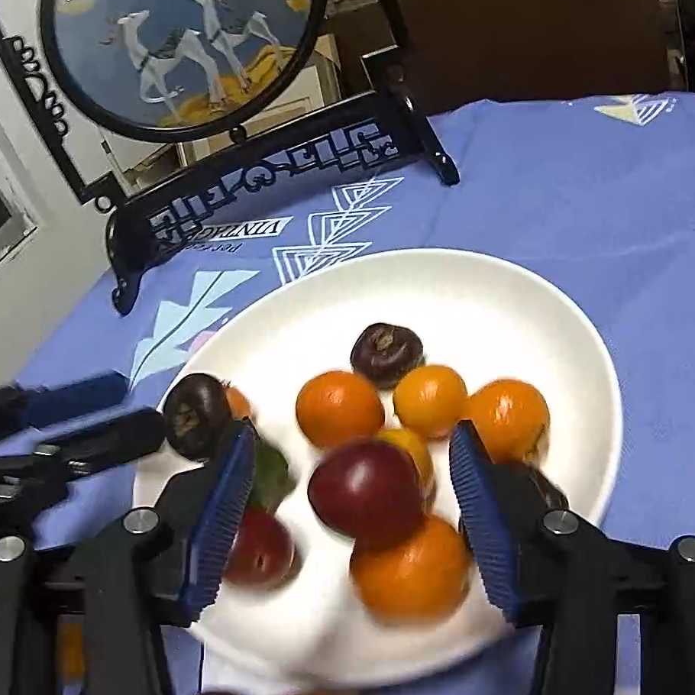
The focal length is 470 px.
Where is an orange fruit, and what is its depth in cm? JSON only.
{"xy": [340, 407], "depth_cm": 21.9}
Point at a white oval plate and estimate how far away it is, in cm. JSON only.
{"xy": [484, 318], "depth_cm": 27.1}
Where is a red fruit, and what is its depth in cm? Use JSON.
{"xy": [365, 493], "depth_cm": 14.6}
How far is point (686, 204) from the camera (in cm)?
29.3
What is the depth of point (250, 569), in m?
0.177
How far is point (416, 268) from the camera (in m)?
0.305
